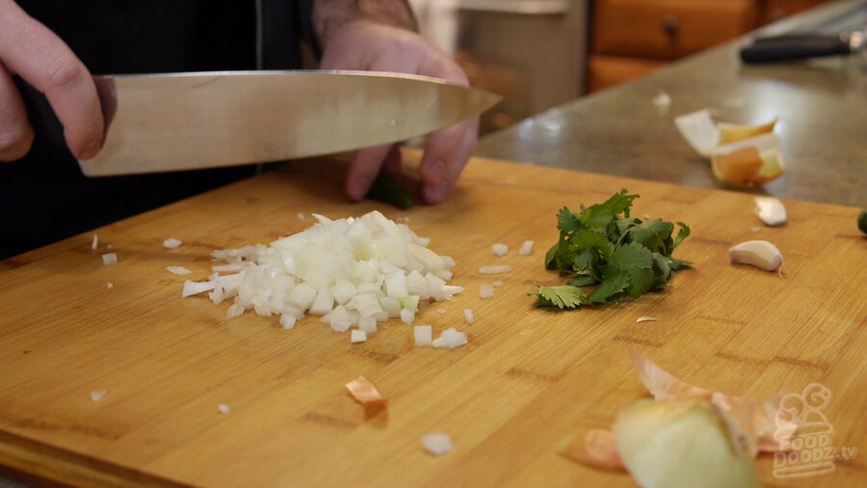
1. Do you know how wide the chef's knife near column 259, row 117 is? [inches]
1.8
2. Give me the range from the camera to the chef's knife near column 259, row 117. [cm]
83.4
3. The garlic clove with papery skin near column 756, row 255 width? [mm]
13
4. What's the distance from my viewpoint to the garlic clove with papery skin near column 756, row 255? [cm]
76.0
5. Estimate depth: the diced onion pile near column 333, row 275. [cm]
72.1
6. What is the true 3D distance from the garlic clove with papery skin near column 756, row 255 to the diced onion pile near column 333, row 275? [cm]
20.5
